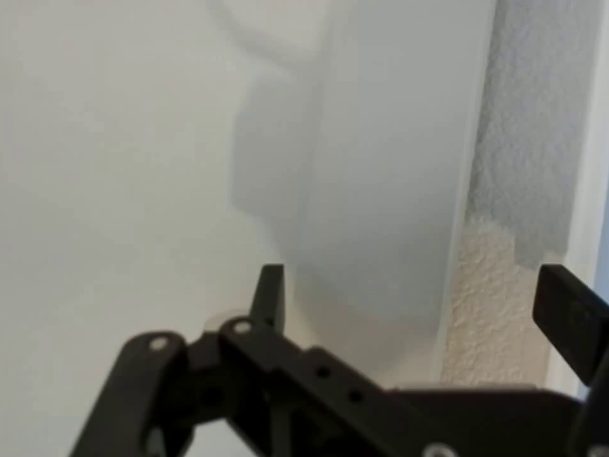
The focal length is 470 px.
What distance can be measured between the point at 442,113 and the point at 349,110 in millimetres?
35

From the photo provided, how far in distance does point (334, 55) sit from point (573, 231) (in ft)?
0.381

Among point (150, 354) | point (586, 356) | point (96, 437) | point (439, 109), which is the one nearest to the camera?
point (96, 437)

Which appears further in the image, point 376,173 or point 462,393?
point 376,173

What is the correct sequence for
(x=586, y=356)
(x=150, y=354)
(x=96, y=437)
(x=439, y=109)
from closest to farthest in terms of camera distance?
(x=96, y=437) < (x=150, y=354) < (x=586, y=356) < (x=439, y=109)

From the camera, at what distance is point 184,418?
0.371ft

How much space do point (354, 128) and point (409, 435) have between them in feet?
0.413

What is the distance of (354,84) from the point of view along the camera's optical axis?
177mm

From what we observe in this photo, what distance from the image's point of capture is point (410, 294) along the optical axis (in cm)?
16.6

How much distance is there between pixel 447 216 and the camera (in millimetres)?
162

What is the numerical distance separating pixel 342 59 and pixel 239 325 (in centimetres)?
11.4

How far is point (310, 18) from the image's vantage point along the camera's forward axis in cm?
19.3

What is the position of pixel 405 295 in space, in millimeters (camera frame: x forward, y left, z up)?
(167, -37, -24)

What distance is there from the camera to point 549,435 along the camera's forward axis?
0.082 meters

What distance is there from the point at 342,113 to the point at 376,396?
12.1 cm

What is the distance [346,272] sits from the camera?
0.176 meters

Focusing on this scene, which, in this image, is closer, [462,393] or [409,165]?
[462,393]

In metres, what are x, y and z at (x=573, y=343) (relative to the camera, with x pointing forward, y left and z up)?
(0.134, -0.079, -0.034)

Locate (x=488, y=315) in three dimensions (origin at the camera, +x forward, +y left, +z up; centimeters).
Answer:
(19.1, -7.7, -3.6)

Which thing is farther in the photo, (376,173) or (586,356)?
(376,173)

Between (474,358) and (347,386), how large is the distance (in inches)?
4.98

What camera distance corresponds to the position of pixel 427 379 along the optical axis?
164 millimetres

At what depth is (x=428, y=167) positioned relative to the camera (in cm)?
16.5
